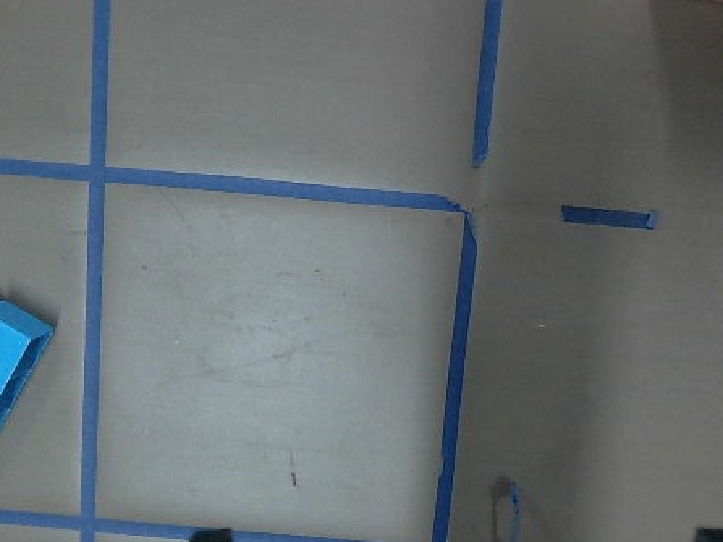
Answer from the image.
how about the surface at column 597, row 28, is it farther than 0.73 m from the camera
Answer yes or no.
No.
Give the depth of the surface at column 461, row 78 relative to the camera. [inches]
About 18.2 in.
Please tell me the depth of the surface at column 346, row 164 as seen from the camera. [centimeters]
Its depth is about 47.6 cm.
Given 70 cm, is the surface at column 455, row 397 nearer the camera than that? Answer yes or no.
Yes.
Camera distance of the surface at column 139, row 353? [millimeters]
Estimated at 507 mm.
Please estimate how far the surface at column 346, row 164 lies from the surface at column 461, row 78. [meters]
The distance is about 0.090 m.
